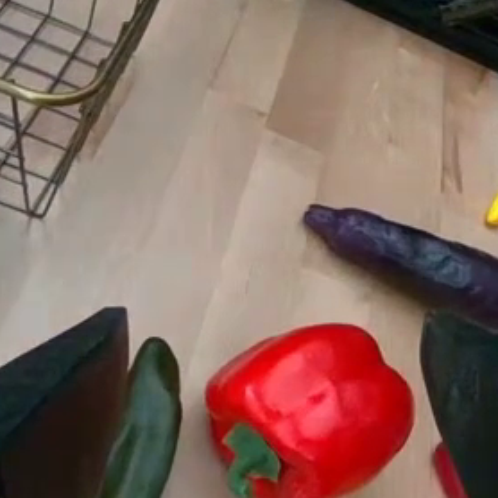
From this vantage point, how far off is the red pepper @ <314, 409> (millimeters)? The camera is 233 mm from the red pepper @ <314, 409>.
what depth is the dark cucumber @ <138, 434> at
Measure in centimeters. I'd estimate 24.1 cm.
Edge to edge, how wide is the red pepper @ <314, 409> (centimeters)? 8.8 cm wide.
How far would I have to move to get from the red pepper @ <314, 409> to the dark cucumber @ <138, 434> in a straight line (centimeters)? Roughly 7.3 cm.
